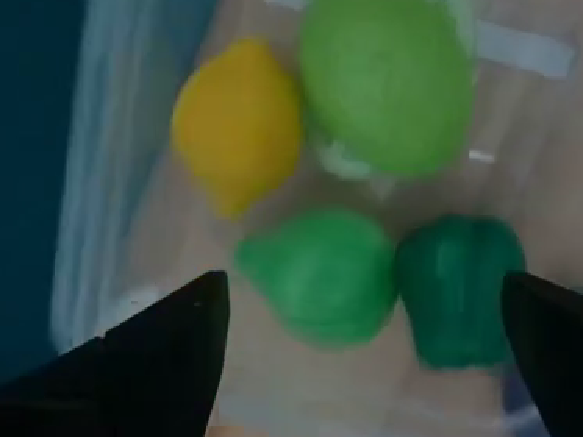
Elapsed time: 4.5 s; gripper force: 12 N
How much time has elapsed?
The elapsed time is 4.5 s.
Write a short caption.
A dark gripper hovers over a yellow lemon-shaped item and several green fruit- and vegetable-shaped items.
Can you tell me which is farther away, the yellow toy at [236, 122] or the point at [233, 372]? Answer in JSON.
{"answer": "point at [233, 372]"}
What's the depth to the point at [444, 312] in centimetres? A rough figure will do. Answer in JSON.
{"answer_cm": 16}
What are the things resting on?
a pale, light-brown surface with clear plastic-like edges
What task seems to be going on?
picking up or sorting toy produce
